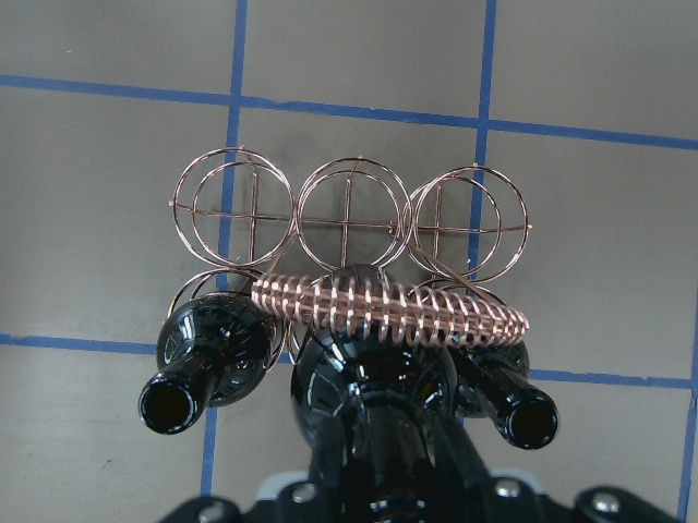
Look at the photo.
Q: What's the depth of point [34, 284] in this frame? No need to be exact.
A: Looks like 0.47 m.
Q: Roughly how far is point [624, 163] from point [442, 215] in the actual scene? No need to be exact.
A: It's about 0.19 m.
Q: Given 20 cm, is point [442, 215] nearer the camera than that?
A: no
